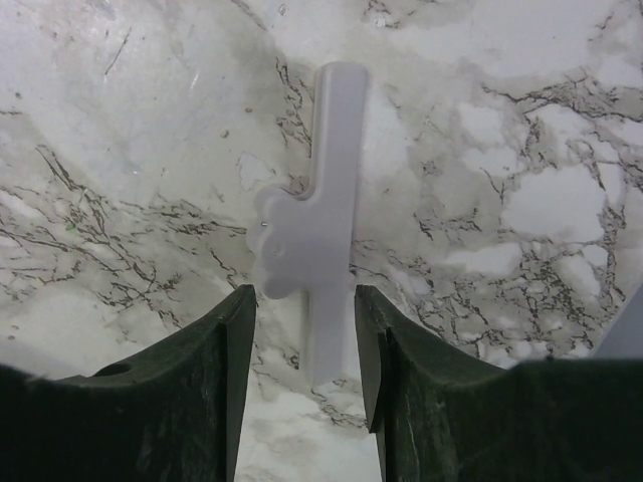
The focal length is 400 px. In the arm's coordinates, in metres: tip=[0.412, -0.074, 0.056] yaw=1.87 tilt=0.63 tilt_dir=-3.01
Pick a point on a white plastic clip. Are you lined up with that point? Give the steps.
White plastic clip: pixel (299, 238)
Going straight down, the gripper lands at: (299, 269)
Gap right in the picture ≈ 0.001 m
Gap up in the picture ≈ 0.013 m
Picture right, in the arm's axes = (cos(yaw), sin(yaw)) = (cos(1.87), sin(1.87)) = (-0.295, 0.956)
Picture up, in the arm's axes = (-sin(yaw), cos(yaw)) = (-0.956, -0.295)
Move = gap right * picture right + gap up * picture up = 0.001 * (-0.295, 0.956) + 0.013 * (-0.956, -0.295) = (-0.013, -0.003) m
Goal = tip + move = (0.412, -0.074) + (-0.013, -0.003) = (0.399, -0.077) m
Distance to move = sqrt((-0.013)^2 + (-0.003)^2) = 0.013 m
Lined up (within 0.02 m)? 0.013 < 0.02, so yes
